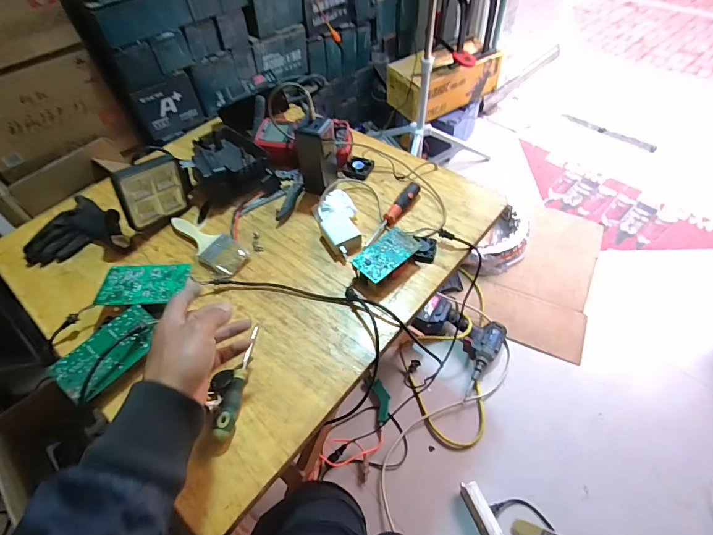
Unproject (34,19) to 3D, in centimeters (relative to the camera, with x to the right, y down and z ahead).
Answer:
(-77.0, -59.3, 91.3)

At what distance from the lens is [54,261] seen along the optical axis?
0.631m

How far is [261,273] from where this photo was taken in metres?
0.594

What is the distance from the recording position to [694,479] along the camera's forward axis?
837mm

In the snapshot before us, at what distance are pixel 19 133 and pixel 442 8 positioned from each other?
1.343m

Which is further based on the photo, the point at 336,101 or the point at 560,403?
the point at 336,101

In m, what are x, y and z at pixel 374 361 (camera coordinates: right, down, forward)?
(0.024, 0.123, 0.500)

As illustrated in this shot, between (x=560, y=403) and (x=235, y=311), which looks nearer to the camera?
(x=235, y=311)

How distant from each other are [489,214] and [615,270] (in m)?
0.864

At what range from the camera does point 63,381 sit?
0.464 meters

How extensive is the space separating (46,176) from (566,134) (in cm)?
190.0

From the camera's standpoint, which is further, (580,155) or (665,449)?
(580,155)

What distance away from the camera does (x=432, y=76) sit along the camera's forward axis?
4.579ft

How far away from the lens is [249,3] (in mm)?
1166

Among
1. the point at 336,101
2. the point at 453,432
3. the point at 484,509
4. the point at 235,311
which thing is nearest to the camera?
the point at 235,311

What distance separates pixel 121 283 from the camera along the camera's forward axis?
555 mm

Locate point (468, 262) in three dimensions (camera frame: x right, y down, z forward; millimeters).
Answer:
(352, -15, 1208)

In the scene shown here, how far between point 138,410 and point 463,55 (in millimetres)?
1422

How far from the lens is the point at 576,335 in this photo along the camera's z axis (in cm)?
109.5

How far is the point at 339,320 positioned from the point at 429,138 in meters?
1.120

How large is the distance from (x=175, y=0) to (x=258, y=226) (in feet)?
2.695

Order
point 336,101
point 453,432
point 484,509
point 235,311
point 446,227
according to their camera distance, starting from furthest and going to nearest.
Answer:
point 336,101
point 453,432
point 484,509
point 446,227
point 235,311

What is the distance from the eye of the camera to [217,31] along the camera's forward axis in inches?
45.44
